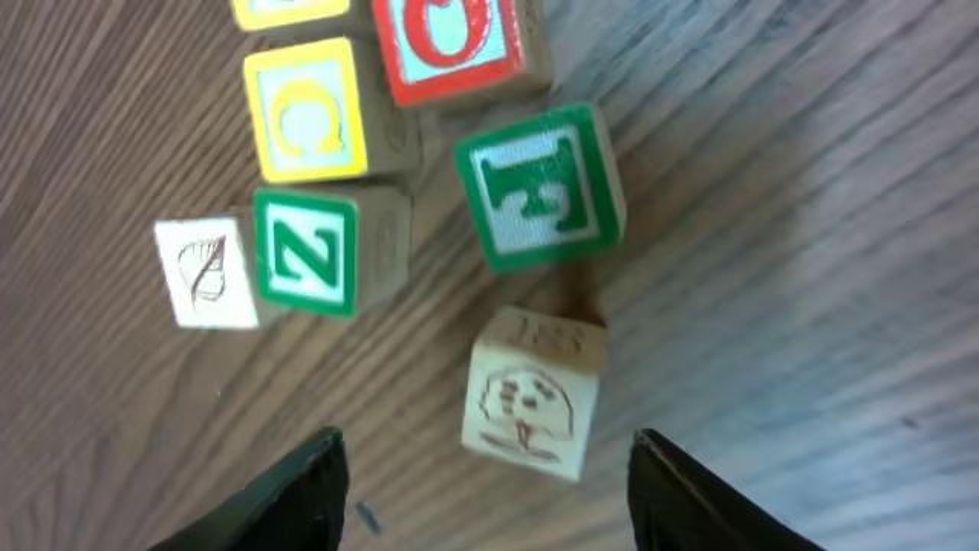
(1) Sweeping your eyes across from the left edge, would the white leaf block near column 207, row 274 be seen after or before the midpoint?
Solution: before
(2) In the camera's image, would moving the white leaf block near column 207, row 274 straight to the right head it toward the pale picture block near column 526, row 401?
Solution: yes
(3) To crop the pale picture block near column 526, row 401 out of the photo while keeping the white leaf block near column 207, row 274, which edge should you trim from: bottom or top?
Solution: bottom
